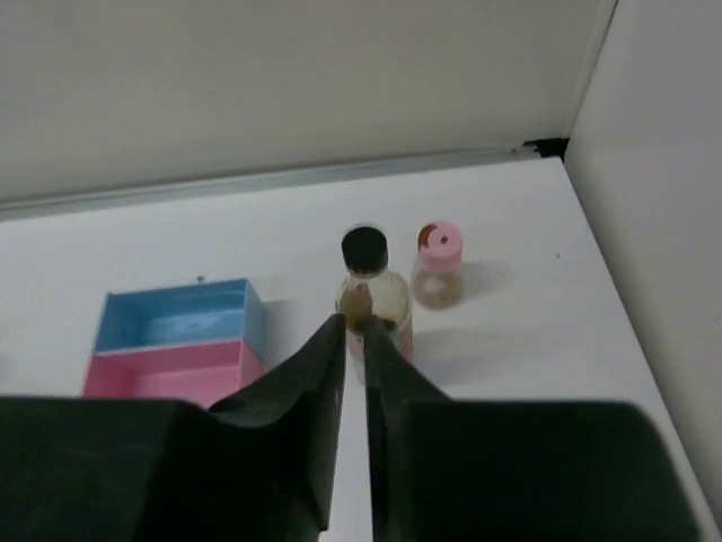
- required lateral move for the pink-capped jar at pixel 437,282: right
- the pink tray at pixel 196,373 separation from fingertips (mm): 422
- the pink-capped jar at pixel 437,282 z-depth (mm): 504
